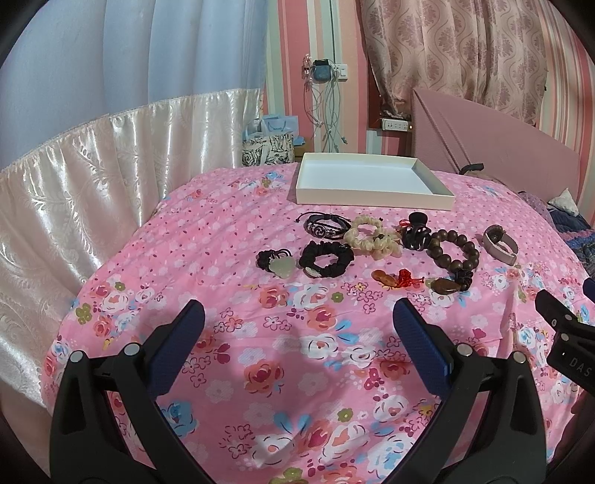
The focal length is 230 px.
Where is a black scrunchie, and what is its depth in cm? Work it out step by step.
Location: (312, 251)
Endpoints: (299, 258), (353, 259)
Span in pixels = sqrt((353 - 299)^2 + (259 - 258)^2) = 54 px
Physical span ≈ 7.1 cm
Depth = focal length * physical span / span in pixels = 230 * 7.1 / 54 = 30.2 cm
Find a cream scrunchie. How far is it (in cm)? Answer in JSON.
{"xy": [381, 244], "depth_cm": 29.1}
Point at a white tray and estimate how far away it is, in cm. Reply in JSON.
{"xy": [329, 178], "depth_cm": 52.8}
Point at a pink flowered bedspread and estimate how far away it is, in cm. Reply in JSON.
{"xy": [298, 384], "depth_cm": 17.2}
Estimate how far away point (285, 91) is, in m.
1.037
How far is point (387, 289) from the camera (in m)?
0.257
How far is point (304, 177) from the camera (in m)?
0.539
